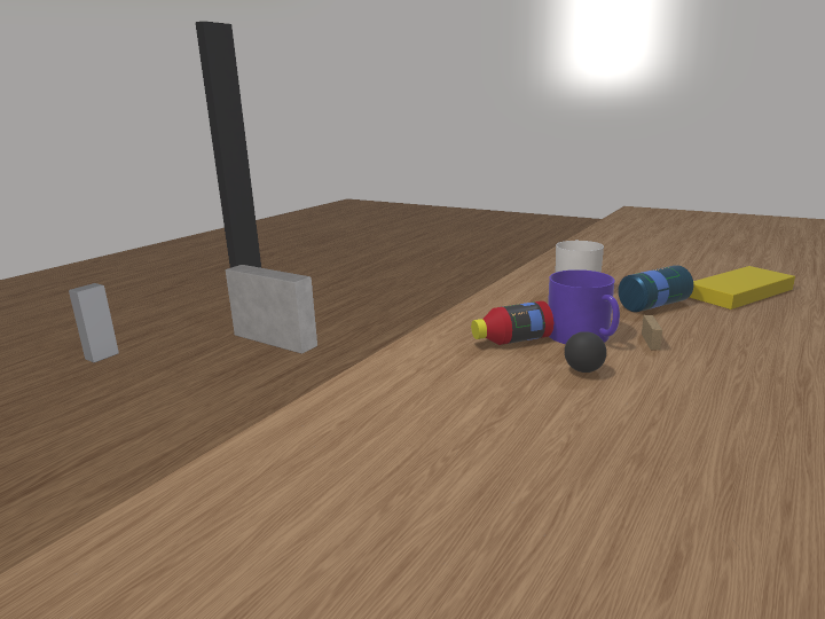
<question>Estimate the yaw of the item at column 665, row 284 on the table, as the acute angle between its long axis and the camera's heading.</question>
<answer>63°</answer>
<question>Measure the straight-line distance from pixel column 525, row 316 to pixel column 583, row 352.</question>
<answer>0.131 m</answer>
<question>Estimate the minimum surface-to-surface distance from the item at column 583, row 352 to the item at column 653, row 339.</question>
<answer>0.104 m</answer>
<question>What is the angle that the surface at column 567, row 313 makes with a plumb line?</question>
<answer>1°</answer>
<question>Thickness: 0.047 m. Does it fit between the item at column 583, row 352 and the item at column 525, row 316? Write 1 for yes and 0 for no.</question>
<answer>1</answer>
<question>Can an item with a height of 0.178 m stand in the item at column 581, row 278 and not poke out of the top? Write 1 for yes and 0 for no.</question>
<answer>0</answer>
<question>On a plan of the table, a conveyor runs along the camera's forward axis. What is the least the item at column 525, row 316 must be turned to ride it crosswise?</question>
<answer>19°</answer>
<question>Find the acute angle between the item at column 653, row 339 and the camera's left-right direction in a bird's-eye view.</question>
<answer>81°</answer>
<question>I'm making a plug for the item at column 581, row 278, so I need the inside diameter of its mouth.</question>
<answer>0.093 m</answer>
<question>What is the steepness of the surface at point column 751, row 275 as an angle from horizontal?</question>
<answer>0°</answer>
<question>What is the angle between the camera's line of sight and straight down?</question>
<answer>70°</answer>
